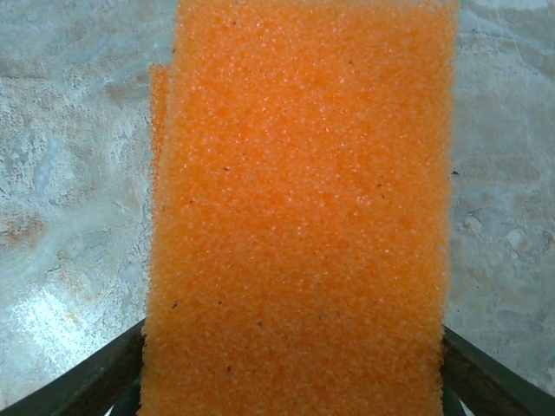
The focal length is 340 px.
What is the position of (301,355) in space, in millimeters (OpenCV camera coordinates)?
(5, 34, 78)

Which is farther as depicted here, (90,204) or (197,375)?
(90,204)

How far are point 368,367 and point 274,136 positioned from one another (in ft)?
0.194

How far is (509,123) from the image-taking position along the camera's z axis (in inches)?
4.96

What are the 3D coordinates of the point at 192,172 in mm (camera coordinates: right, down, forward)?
(-22, -9, 84)

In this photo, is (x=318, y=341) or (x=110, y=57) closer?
(x=318, y=341)

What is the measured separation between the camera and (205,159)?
84 millimetres

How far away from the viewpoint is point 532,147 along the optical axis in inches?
4.93

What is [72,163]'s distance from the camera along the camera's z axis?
0.120 metres

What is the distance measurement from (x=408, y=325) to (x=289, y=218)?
1.51 inches

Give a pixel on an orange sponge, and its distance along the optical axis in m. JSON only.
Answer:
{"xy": [299, 198], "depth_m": 0.083}

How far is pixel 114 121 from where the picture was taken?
12.2 cm

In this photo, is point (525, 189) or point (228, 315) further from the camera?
point (525, 189)

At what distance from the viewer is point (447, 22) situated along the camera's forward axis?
0.423ft

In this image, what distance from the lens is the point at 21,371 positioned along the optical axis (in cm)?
11.3

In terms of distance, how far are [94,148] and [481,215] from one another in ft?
0.464

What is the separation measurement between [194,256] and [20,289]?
0.078 metres

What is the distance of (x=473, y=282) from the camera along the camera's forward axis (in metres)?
0.120
